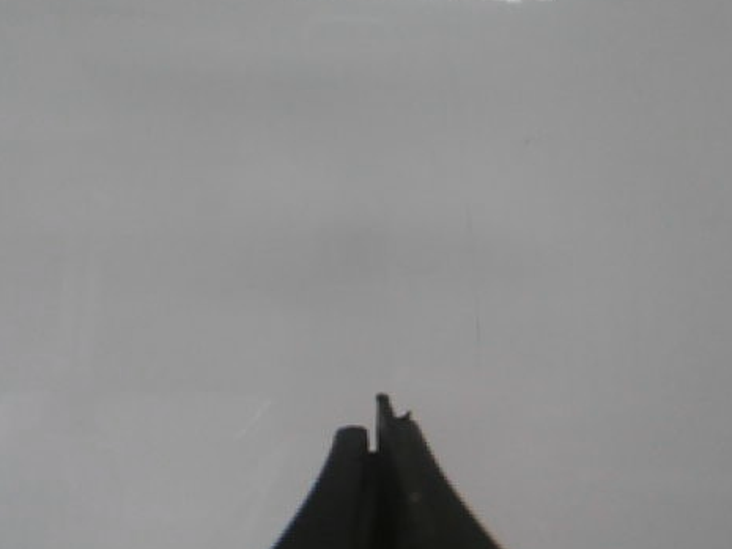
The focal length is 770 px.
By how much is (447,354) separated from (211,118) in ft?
0.529

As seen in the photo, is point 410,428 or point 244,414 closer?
point 410,428

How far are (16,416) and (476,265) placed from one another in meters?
0.243

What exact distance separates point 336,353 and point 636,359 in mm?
151

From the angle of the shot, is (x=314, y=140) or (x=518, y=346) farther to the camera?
(x=518, y=346)

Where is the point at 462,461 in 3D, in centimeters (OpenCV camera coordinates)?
(5.1, 9.9, 41.0)

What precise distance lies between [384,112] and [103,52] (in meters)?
0.125

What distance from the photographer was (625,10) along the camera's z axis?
339 millimetres

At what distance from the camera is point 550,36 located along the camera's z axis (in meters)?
0.341

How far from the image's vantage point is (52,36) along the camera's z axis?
0.337m

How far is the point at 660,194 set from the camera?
364 millimetres

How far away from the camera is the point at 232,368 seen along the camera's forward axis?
389mm

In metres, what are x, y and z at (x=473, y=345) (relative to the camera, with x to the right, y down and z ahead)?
(0.054, 0.035, 0.388)

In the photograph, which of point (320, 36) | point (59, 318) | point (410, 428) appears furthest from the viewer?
point (59, 318)

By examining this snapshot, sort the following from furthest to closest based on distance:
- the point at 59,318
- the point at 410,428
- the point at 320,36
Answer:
the point at 59,318 > the point at 320,36 > the point at 410,428

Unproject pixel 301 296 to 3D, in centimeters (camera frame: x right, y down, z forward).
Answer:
(-3.1, 1.1, 37.7)

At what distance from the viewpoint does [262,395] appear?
1.293ft

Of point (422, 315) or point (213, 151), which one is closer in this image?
point (213, 151)

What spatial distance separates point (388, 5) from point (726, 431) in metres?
0.274

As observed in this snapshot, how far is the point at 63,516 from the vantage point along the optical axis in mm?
417

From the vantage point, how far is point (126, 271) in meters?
0.371

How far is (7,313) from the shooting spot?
37.7 cm

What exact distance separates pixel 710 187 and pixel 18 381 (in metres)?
0.348
